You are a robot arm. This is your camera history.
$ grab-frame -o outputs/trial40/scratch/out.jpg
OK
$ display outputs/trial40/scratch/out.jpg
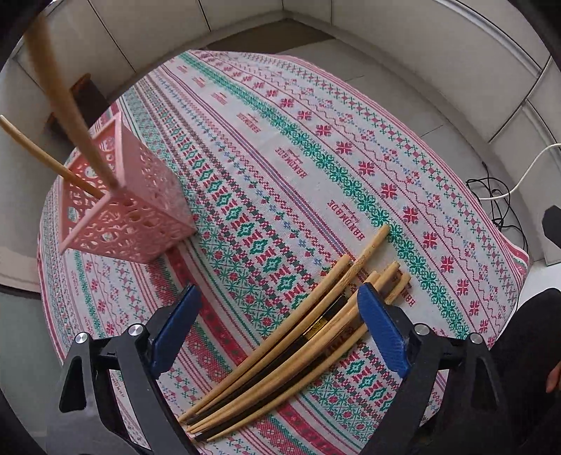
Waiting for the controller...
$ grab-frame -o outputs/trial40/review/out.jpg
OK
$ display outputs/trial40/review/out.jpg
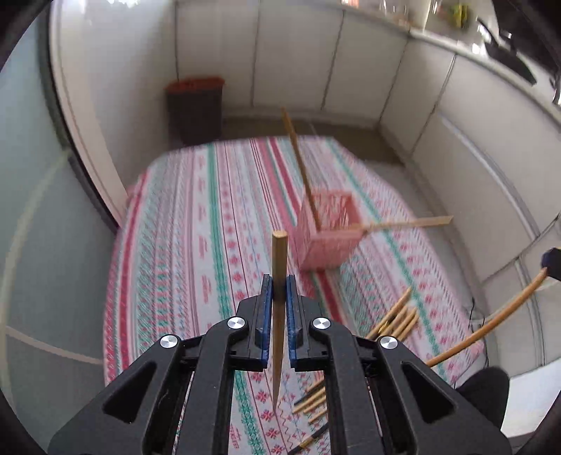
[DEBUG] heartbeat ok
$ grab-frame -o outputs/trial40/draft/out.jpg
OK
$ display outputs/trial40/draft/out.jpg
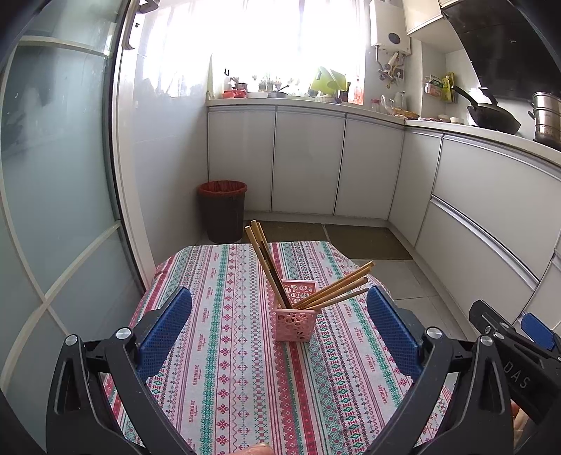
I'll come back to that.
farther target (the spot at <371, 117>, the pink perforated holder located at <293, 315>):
The spot at <371, 117>
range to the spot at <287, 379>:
29.6 centimeters
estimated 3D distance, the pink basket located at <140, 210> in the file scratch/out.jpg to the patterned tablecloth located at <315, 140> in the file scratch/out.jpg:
16.1 centimeters
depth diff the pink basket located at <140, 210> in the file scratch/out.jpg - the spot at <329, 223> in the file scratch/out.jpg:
-5.8 centimeters
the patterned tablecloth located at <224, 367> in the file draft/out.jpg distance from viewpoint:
30.6 centimeters
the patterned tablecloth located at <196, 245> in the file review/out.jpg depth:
32.6 centimeters
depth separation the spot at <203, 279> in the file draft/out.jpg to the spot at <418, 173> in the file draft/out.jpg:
47.4 centimeters
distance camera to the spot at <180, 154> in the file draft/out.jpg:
82.8 centimeters
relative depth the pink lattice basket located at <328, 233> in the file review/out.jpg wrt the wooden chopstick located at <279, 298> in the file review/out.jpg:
12.7 centimeters
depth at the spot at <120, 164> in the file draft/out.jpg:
33.7 centimeters
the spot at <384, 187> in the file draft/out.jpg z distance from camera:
126.2 centimeters
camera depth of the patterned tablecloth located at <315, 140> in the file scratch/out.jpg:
19.2 centimeters
